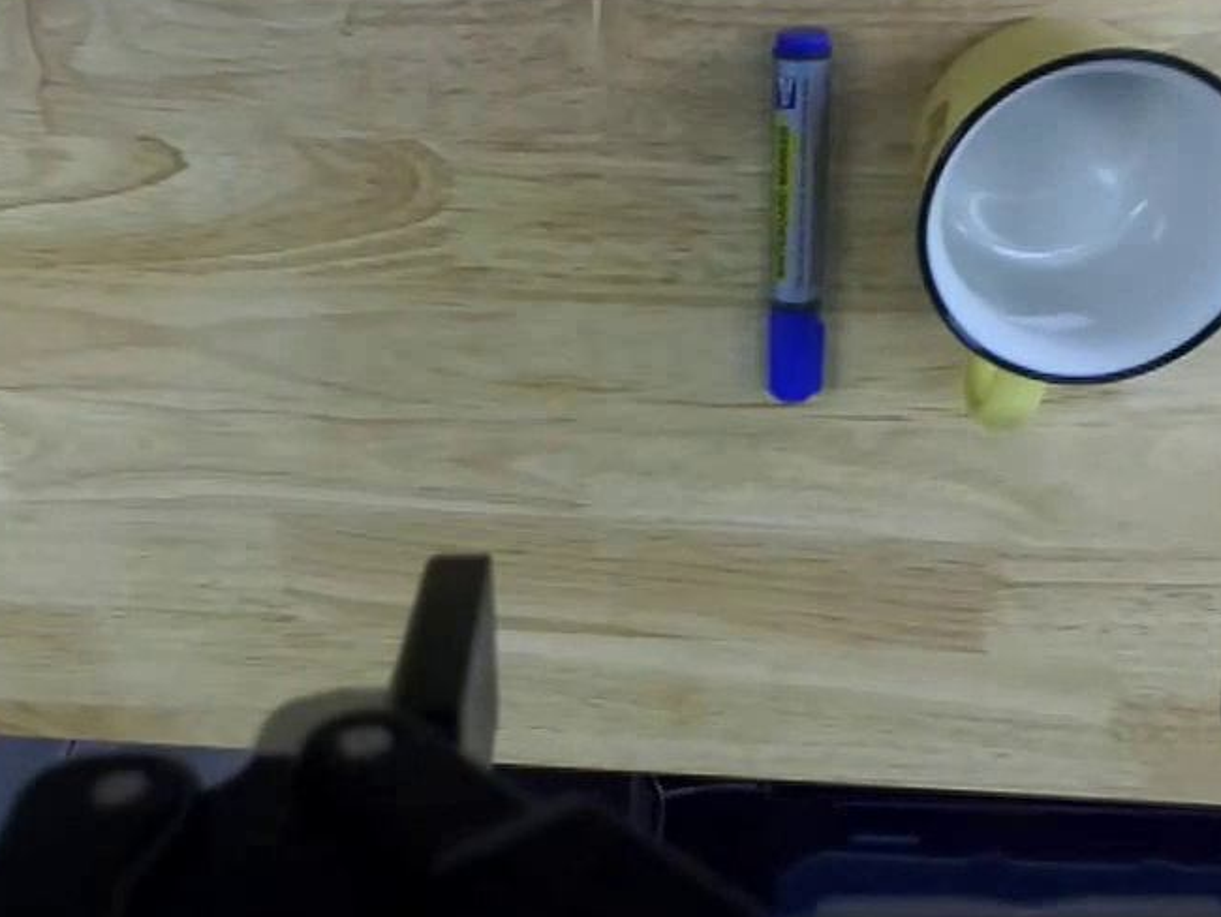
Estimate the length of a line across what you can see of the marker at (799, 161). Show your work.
Actual size ~ 12.9 cm
Edge pixels: (795, 403), (802, 29)
Size in pixels = sqrt((802 - 795)**2 + (403 - 29)**2) = 374 px
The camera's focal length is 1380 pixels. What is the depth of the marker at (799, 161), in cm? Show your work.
Depth = focal length * actual size / size in pixels = 1380 * 12.9 / 374 = 47.6 cm
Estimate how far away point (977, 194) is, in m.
0.453
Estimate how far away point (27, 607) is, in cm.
58.7
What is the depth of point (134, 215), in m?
0.500
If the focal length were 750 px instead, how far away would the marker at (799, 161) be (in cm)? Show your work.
Depth = focal length * actual size / size in pixels = 750 * 12.9 / 374 = 25.9 cm
